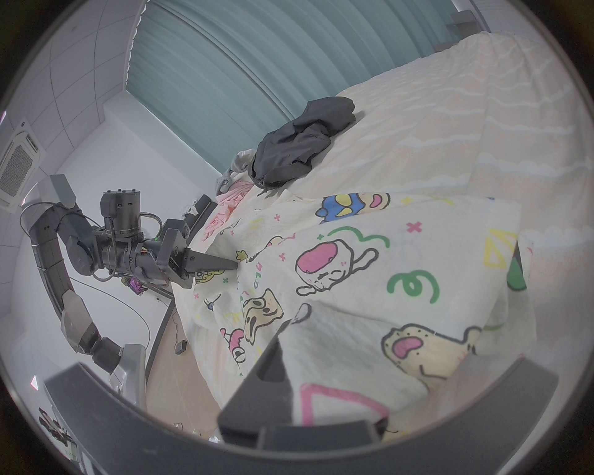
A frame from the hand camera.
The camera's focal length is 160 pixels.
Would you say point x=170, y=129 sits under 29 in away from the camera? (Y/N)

N

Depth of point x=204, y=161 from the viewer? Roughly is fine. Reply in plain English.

86 in from the camera.

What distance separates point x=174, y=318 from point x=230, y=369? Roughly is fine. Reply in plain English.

That's roughly 97 in.

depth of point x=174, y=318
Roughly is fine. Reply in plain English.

Maybe 68 in.

